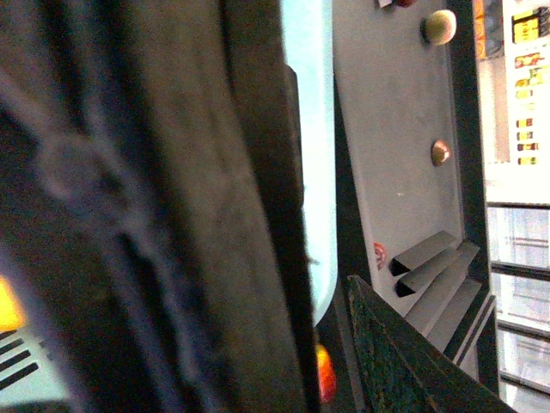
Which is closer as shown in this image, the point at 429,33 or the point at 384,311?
the point at 384,311

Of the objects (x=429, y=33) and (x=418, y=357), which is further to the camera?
(x=429, y=33)

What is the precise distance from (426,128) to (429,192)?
18.1cm

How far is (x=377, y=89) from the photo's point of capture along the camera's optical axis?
2.499ft

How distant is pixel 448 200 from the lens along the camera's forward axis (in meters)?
1.107

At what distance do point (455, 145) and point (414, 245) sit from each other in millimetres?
430

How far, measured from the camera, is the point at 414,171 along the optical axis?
91.0 cm

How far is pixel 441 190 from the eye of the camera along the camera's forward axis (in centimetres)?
105.7

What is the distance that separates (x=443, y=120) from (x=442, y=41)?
23.0cm

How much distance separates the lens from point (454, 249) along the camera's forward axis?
3.434ft

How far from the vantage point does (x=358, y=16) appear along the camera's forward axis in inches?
27.53

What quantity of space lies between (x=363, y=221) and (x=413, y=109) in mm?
442

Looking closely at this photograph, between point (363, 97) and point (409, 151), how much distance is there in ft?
0.791

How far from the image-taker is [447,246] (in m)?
0.987

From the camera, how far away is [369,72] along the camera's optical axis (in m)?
0.734

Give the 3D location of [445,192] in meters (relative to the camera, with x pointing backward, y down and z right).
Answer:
(-1.090, -0.060, 0.546)

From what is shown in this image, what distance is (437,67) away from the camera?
1.000 metres

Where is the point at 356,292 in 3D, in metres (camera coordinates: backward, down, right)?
(-0.097, 0.023, 0.023)

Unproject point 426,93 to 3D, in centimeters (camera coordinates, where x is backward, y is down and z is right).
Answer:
(-95.0, -32.8, 42.4)

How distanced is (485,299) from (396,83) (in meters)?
0.789
